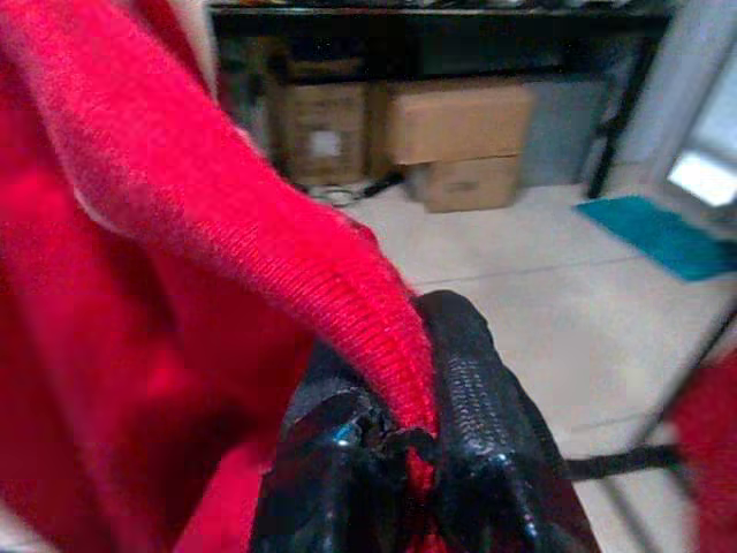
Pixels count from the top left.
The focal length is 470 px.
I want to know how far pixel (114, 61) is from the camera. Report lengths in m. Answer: 0.071 m
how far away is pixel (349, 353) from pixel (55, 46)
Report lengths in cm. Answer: 6.5 cm
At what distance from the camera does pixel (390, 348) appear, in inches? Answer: 2.4 in
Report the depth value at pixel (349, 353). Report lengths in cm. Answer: 6.2 cm
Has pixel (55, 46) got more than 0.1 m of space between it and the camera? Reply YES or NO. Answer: NO
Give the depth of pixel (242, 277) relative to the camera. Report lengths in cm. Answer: 6.4 cm
